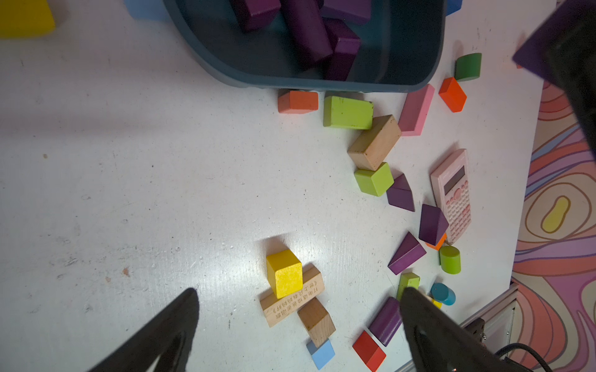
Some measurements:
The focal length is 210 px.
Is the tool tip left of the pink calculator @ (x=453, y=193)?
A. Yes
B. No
A. Yes
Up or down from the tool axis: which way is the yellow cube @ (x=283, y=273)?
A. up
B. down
B. down
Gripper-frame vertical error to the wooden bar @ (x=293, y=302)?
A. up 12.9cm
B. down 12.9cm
B. down 12.9cm
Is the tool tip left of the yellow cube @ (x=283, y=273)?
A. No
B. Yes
A. No
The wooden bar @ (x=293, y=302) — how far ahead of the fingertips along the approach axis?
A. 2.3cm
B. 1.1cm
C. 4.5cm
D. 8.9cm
D. 8.9cm
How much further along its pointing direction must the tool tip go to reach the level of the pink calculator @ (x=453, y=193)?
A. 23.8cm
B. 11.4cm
A. 23.8cm
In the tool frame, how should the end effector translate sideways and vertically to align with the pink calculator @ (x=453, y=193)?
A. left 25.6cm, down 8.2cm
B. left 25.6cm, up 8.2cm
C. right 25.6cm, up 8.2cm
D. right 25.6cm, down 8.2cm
D. right 25.6cm, down 8.2cm
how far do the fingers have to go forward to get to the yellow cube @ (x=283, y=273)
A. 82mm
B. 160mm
A. 82mm
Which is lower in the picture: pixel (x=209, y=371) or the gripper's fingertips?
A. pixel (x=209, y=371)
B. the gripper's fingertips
A. pixel (x=209, y=371)
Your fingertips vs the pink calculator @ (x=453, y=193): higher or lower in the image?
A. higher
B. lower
B. lower
